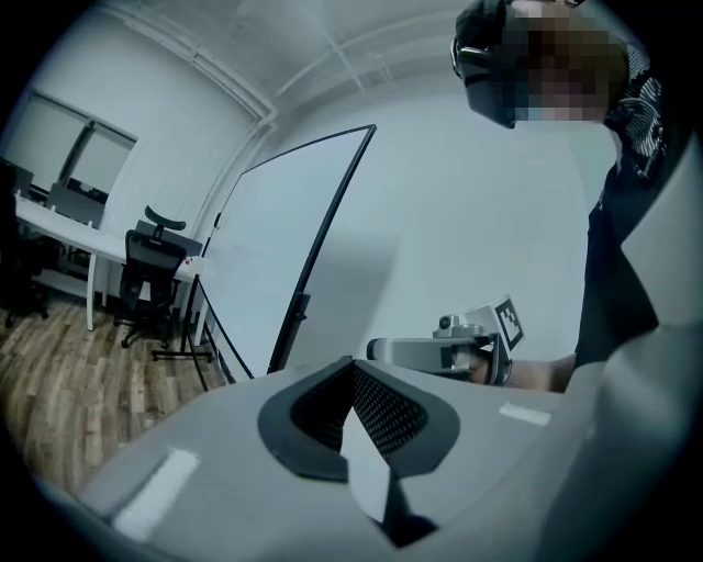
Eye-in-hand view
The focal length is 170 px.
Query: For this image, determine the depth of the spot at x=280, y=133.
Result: It's about 190.5 cm away.
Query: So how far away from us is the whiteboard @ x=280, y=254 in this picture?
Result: 48.0 cm, roughly.
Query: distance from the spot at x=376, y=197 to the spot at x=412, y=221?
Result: That's roughly 26.4 cm.
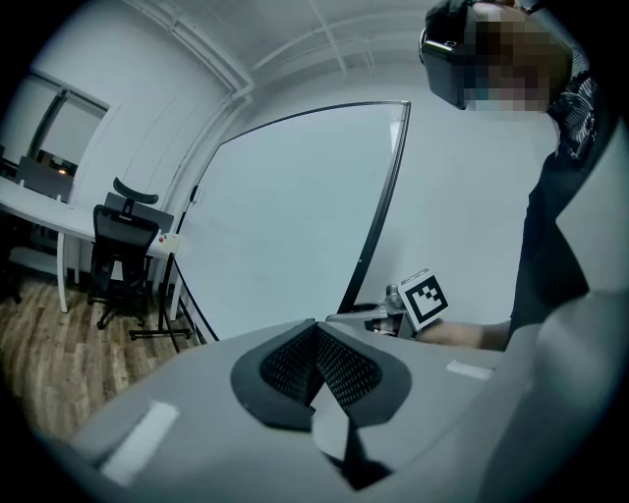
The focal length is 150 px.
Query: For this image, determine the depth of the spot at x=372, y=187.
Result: It's about 30.9 cm away.
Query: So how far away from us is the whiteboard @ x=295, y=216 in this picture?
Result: 38.6 cm, roughly.
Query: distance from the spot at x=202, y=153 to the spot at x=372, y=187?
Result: That's roughly 219.5 cm.
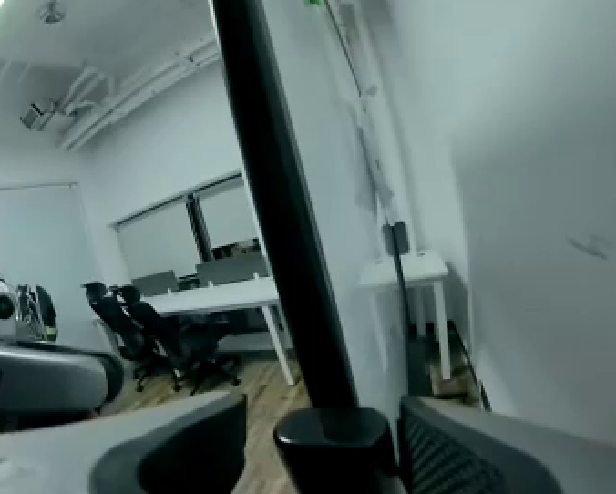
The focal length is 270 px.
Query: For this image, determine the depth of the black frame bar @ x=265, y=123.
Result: It's about 8.6 cm away.
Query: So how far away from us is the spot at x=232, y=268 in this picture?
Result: 264.0 cm, roughly.
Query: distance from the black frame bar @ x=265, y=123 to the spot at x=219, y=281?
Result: That's roughly 279.6 cm.
